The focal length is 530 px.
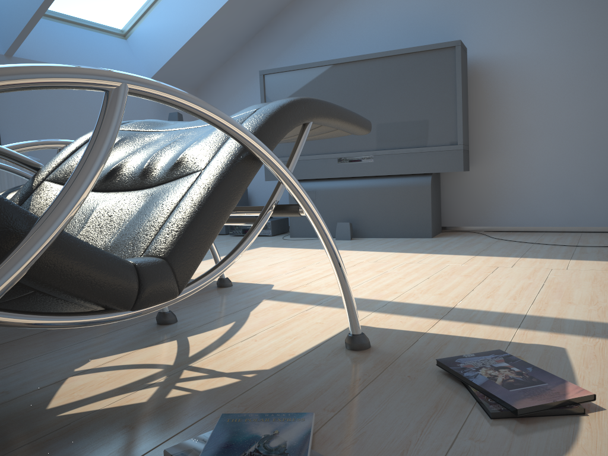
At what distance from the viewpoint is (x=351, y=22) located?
4.66 metres

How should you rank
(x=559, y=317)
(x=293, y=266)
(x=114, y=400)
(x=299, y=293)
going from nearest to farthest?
(x=114, y=400) → (x=559, y=317) → (x=299, y=293) → (x=293, y=266)

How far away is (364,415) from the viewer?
1.09 m

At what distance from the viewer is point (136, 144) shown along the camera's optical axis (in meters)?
1.43

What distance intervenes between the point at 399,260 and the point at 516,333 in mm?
1478

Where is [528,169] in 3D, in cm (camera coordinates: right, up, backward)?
(173, 45, -406)

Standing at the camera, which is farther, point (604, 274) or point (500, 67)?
point (500, 67)

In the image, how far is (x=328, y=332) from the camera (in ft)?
5.56

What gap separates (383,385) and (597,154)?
334cm

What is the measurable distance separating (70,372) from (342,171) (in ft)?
10.3

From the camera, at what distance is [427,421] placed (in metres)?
1.05

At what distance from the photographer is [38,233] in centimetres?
67

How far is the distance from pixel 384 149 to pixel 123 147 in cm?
297

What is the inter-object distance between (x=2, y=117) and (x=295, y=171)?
224 cm

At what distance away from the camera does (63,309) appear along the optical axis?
90cm

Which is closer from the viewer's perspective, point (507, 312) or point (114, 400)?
point (114, 400)

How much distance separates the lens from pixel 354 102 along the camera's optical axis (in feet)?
13.8

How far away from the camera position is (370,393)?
3.96ft

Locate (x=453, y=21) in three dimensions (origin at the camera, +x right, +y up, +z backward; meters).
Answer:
(1.20, 1.65, -4.22)

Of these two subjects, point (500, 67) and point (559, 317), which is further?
point (500, 67)

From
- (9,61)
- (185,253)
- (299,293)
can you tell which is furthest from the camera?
(9,61)

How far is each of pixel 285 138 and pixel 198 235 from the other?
0.76m

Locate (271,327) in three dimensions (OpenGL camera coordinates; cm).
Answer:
(-11, -34, -179)
